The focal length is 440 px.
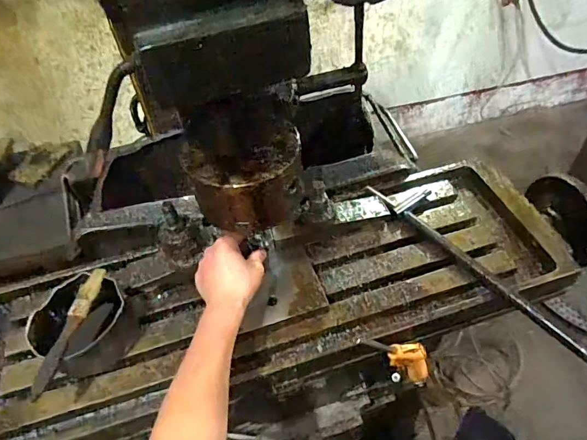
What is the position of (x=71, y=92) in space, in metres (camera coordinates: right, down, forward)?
(-0.800, -0.460, 1.584)

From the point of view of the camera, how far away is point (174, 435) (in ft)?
1.125

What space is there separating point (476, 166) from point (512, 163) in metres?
1.670

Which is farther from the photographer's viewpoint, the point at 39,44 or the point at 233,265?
the point at 39,44

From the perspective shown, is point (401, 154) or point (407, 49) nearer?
point (401, 154)

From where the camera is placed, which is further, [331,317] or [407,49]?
[407,49]

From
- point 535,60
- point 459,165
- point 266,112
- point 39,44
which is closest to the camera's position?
point 266,112

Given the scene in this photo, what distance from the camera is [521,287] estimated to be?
572 millimetres

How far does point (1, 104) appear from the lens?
156.9 cm

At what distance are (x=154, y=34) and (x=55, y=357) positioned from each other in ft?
1.214

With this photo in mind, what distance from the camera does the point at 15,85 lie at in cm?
152.9

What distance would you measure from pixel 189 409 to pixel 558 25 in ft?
7.172

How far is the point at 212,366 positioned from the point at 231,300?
0.086 meters

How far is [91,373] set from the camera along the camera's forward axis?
50.2cm

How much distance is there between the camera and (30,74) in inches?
58.97

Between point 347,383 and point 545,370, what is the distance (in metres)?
0.979

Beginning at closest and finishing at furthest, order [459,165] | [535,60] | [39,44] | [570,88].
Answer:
1. [459,165]
2. [39,44]
3. [535,60]
4. [570,88]

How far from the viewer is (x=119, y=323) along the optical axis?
538mm

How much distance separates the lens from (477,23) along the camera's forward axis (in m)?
1.728

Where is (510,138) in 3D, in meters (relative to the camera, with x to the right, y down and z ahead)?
(1.038, -0.391, 2.070)

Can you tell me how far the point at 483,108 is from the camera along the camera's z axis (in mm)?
2118

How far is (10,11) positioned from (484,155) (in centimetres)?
192.3

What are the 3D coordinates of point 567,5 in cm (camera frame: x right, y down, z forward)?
(113.3, -88.5, 178.8)
